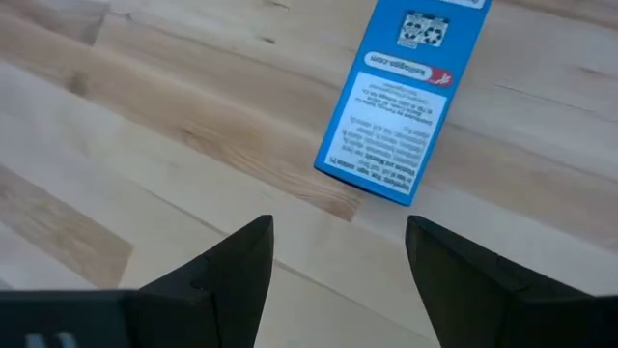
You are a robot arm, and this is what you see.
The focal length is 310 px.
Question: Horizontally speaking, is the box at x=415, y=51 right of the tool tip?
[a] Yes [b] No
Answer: a

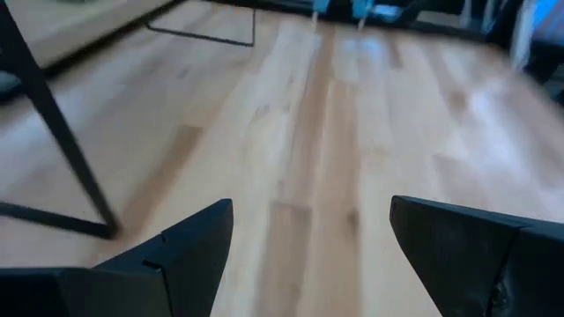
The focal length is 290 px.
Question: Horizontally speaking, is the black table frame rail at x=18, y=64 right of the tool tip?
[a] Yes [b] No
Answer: b

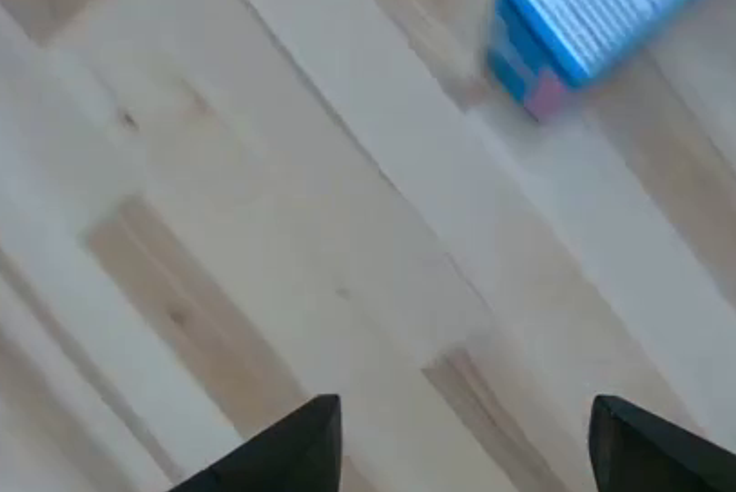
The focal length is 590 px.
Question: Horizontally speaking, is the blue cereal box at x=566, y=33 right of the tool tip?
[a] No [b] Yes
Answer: b

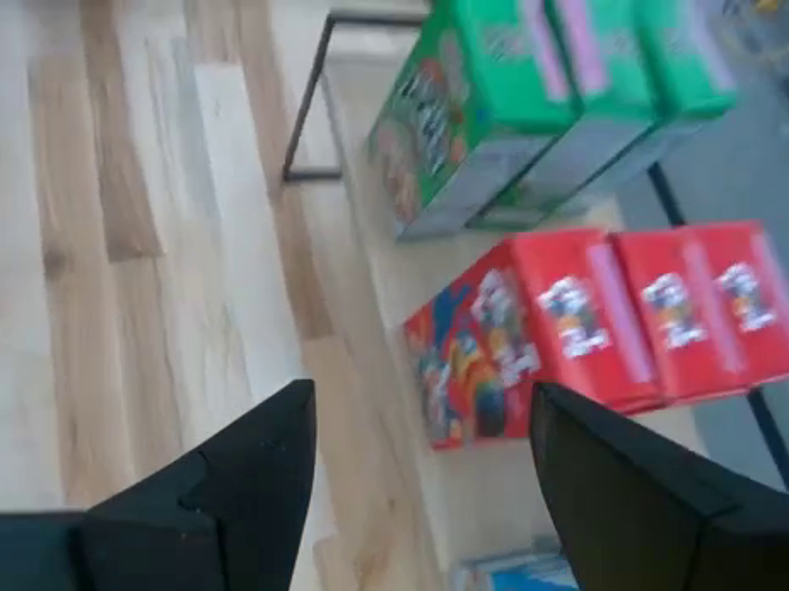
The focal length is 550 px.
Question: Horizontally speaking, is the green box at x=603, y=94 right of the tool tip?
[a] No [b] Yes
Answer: b

